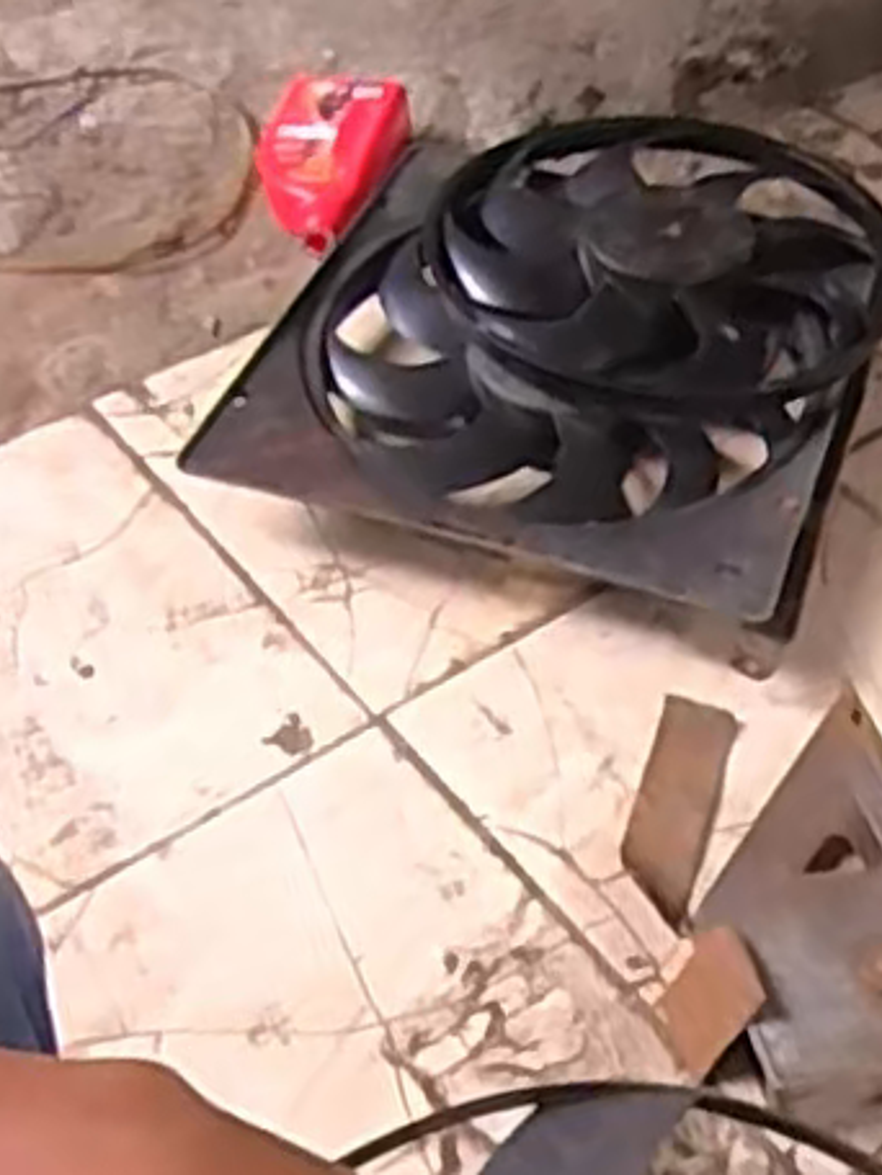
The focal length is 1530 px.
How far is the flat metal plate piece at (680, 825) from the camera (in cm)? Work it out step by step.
Edge pixels: (721, 708), (660, 914)
Actual size ≈ 13.7 cm
Apparent size = √((721 − 660)² + (914 − 708)²) = 215 px
Depth = focal length × actual size / apparent size = 1530 × 13.7 / 215 = 97.5 cm
